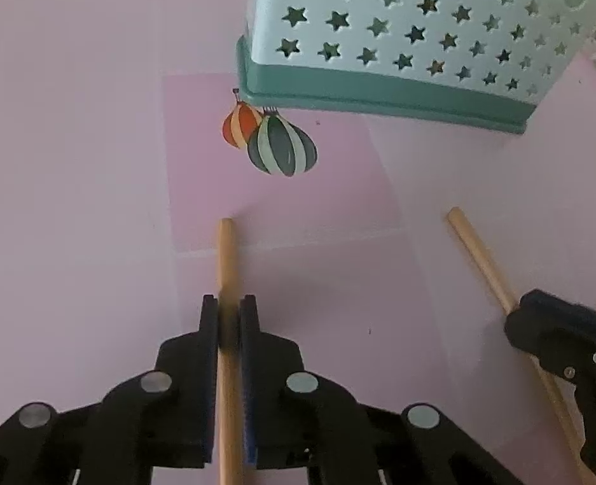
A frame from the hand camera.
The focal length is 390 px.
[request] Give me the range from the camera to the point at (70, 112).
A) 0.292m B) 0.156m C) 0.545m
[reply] B)
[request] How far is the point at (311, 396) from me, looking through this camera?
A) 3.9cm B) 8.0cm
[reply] B)
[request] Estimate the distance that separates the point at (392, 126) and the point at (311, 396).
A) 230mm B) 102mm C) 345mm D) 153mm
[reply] D)
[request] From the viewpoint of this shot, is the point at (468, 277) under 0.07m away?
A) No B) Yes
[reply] A)
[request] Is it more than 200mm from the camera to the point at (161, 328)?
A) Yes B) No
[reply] B)
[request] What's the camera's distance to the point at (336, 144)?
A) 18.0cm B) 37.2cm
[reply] A)
